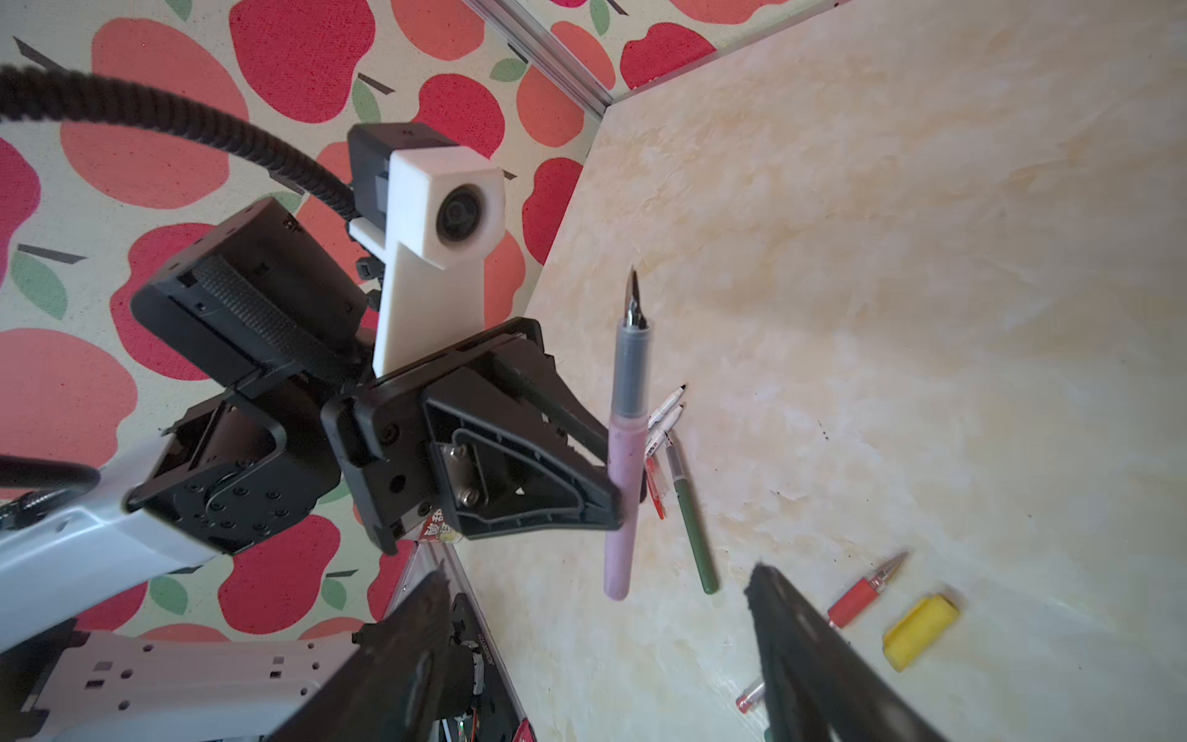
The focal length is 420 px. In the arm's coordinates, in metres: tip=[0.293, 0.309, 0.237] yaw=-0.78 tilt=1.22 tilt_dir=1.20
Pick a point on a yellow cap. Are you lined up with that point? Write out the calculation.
Yellow cap: pixel (904, 642)
Where the gripper would land if it went straight down: (904, 612)
Error right in the picture: about -0.001 m
Error up in the picture: about -0.013 m
Picture right, in the arm's axes = (cos(yaw), sin(yaw)) = (cos(-0.78), sin(-0.78)) = (0.711, -0.703)
Picture up, in the arm's axes = (-sin(yaw), cos(yaw)) = (0.703, 0.711)
Move = error right * picture right + error up * picture up = -0.001 * (0.711, -0.703) + (-0.013) * (0.703, 0.711) = (-0.010, -0.009) m
New position = tip + move = (0.293, 0.309) + (-0.010, -0.009) = (0.283, 0.300) m
Length of the move = sqrt((-0.010)^2 + (-0.009)^2) = 0.013 m
Lined up (within 0.02 m)? 0.013 < 0.02, so yes
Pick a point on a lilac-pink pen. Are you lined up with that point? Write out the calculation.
Lilac-pink pen: pixel (632, 349)
Where the gripper would land if it went straight down: (904, 612)
Error right in the picture: about 0.019 m (measured in the arm's xy plane; from this camera angle, the point appears left of the landing spot)
Error up in the picture: about 0.050 m
Picture right, in the arm's axes = (cos(yaw), sin(yaw)) = (cos(-0.78), sin(-0.78)) = (0.711, -0.703)
Picture up, in the arm's axes = (-sin(yaw), cos(yaw)) = (0.703, 0.711)
Move = error right * picture right + error up * picture up = 0.019 * (0.711, -0.703) + 0.050 * (0.703, 0.711) = (0.049, 0.022) m
New position = tip + move = (0.293, 0.309) + (0.049, 0.022) = (0.342, 0.331) m
Length of the move = sqrt(0.049^2 + 0.022^2) = 0.054 m
Lined up (within 0.02 m)? 0.054 >= 0.02, so no
